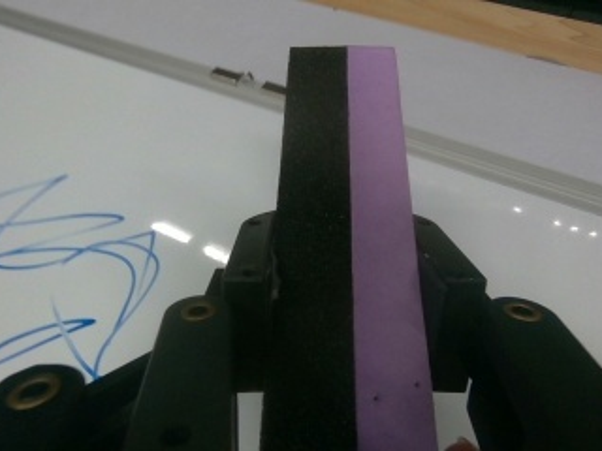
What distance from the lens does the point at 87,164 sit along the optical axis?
0.672 ft

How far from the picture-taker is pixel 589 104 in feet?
0.78

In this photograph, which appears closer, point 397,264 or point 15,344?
point 397,264

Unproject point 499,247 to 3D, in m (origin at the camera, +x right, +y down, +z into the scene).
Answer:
(0.085, 0.009, 0.176)

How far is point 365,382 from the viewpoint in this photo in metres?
0.08

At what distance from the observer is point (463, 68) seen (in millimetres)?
258

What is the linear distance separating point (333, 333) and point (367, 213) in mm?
27

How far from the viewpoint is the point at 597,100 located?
240 millimetres

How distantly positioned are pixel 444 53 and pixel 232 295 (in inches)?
10.02

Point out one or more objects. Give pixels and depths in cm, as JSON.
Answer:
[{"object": "eraser", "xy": [352, 233], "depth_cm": 8.9}, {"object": "scribble", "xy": [31, 267], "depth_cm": 17.3}]

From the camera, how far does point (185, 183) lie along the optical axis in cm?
19.7

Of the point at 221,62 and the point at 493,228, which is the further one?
the point at 221,62

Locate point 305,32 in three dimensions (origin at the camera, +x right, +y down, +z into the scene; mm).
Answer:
(3, -134, 283)

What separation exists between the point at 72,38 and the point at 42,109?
0.225ft

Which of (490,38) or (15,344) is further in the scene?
(490,38)

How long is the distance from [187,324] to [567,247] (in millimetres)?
171

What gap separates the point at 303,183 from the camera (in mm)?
96

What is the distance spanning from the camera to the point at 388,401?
7.4 centimetres
